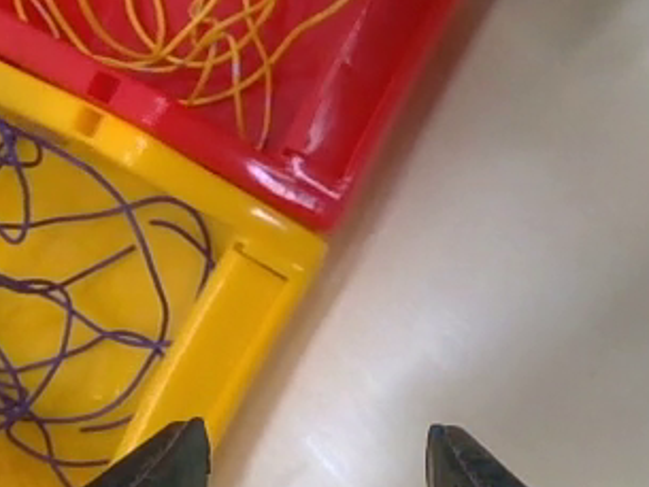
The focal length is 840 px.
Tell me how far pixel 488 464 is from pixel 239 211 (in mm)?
135

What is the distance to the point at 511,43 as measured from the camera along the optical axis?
27.9 cm

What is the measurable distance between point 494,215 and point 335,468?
98 millimetres

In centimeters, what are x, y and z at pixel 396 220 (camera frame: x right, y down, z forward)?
(2.4, -0.7, 27.9)

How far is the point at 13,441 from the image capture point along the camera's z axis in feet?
0.941

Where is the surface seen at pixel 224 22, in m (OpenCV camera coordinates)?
(-0.034, -0.075, 0.297)

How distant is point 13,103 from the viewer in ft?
0.792

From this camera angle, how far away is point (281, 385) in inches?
10.97

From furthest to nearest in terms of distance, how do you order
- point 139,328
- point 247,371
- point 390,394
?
point 139,328 > point 390,394 > point 247,371

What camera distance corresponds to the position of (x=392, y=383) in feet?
0.886

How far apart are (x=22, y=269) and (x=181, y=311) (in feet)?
0.210

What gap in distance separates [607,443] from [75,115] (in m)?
0.184

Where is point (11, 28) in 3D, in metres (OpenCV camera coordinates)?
(-0.086, -0.059, 0.241)

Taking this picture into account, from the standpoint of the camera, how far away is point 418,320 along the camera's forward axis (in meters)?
0.272

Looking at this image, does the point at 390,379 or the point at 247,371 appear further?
the point at 390,379

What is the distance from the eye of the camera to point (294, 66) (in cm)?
29.2

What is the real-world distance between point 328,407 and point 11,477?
0.107 metres

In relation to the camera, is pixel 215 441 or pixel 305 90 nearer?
pixel 215 441

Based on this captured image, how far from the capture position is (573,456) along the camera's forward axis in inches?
9.97

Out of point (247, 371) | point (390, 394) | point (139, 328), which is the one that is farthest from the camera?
point (139, 328)

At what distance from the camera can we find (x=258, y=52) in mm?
296

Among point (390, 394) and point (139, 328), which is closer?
point (390, 394)

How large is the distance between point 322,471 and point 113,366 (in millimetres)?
83
